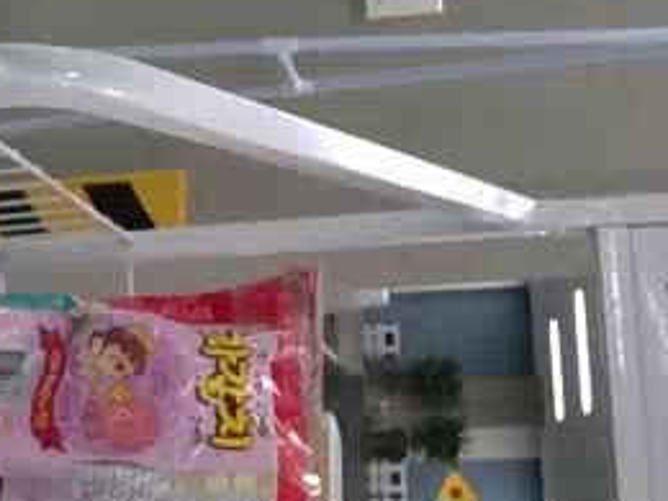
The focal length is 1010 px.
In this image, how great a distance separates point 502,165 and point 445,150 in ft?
0.29

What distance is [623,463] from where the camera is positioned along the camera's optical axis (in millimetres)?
502

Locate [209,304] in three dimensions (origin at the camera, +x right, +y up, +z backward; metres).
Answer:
(-0.065, -0.028, -0.517)

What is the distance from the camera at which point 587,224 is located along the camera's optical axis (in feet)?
1.73

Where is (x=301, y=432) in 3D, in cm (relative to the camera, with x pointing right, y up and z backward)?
(-1.7, -9.2, -50.3)

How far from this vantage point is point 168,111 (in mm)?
329

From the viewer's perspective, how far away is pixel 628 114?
1578mm

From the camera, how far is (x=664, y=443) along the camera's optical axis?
503 millimetres

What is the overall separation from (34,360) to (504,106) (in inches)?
48.57

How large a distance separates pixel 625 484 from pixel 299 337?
17.3 cm

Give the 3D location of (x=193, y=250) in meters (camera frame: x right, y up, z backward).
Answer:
(-0.076, 0.000, -0.542)

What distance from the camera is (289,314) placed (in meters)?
0.52

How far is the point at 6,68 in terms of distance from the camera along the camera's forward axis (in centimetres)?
29.7

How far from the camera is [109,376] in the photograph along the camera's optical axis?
464mm

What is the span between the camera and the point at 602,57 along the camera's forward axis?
4.664 feet

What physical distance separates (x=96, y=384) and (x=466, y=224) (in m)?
0.20
